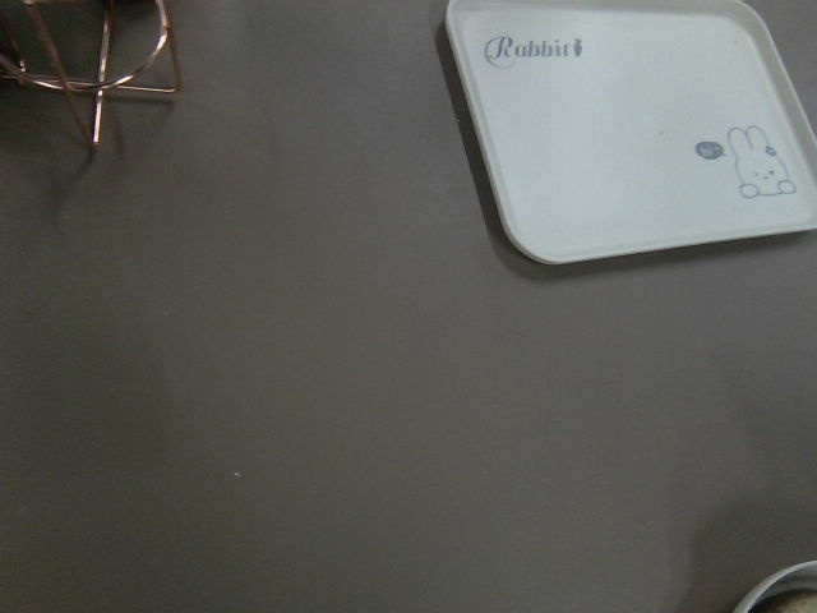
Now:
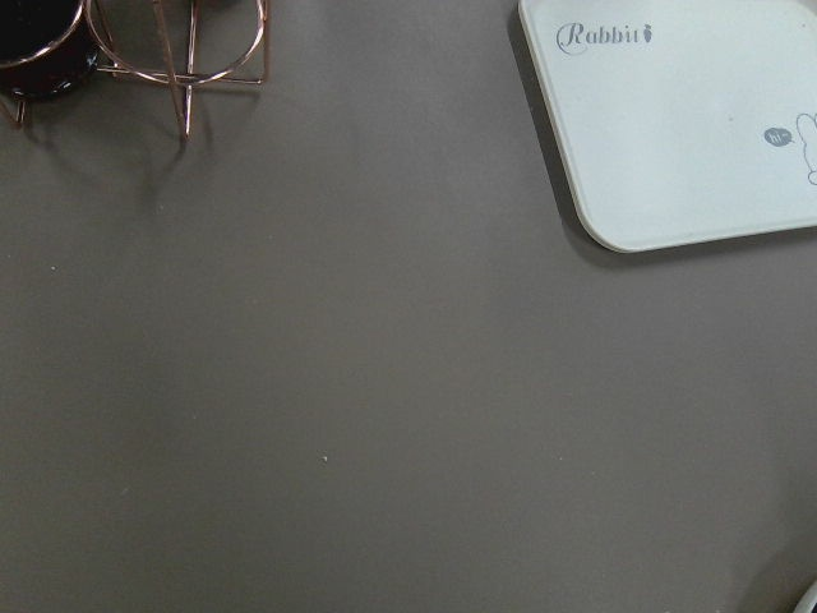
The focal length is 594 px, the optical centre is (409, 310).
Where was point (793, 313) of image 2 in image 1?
[724, 324]
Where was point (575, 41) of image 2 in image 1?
[503, 54]
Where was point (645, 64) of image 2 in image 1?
[575, 77]
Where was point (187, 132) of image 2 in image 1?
[95, 140]
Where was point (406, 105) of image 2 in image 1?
[329, 115]
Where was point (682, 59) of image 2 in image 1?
[613, 73]
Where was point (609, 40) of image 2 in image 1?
[539, 53]
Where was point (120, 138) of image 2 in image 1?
[25, 146]
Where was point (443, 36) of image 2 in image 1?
[369, 47]
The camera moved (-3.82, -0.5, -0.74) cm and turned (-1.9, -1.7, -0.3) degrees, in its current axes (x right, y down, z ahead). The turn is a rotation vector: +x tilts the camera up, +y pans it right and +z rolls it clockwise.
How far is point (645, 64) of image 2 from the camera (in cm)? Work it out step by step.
Match in image 1: (575, 77)
Lens distortion: small
Corrected for the turn = (575, 77) rotated by (1.9, 1.7, 0.3) degrees = (598, 53)
Shift in x = 598 - 645 = -47 px
Pixels from centre = 598 - 409 = 189 px
Depth = (focal length * move right - pixels from centre * move ahead) / shift = (594 * (-3.82) - 189 * (-0.74)) / (-47) = (-2269.08 - (-139.86)) / (-47) = -2129.22 / (-47) = 45.3 cm
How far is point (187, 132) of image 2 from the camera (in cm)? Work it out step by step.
Match in image 1: (95, 140)
Lens distortion: small
Corrected for the turn = (95, 140) rotated by (1.9, 1.7, 0.3) degrees = (115, 120)
Shift in x = 115 - 187 = -72 px
Pixels from centre = 115 - 409 = -294 px
Depth = (focal length * move right - pixels from centre * move ahead) / shift = (594 * (-3.82) - (-294) * (-0.74)) / (-72) = (-2269.08 - 217.56) / (-72) = -2486.64 / (-72) = 34.5 cm
